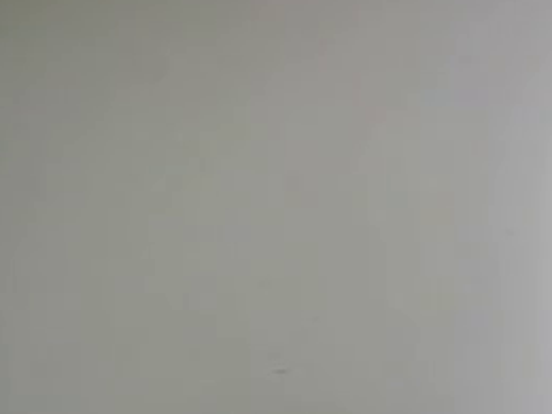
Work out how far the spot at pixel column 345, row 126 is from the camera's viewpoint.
50.3 cm
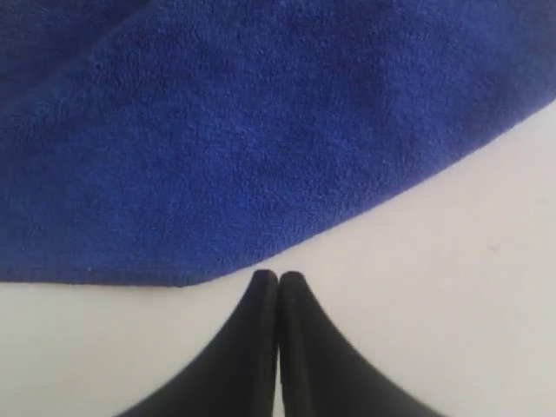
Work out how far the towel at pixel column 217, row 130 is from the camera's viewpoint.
17.5 cm
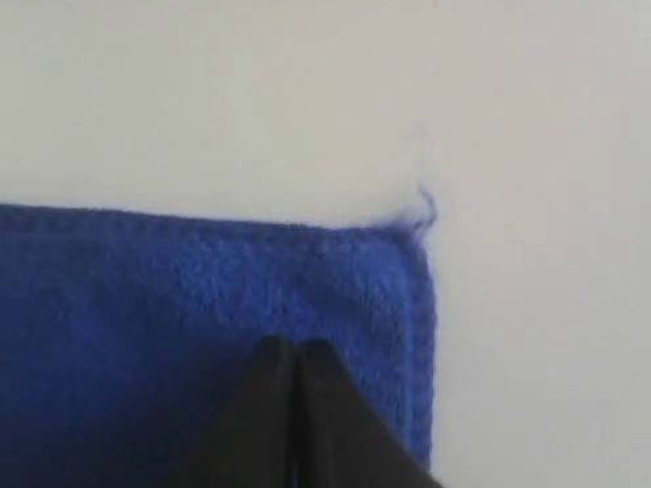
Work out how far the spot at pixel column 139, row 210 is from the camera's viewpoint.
13.6 cm
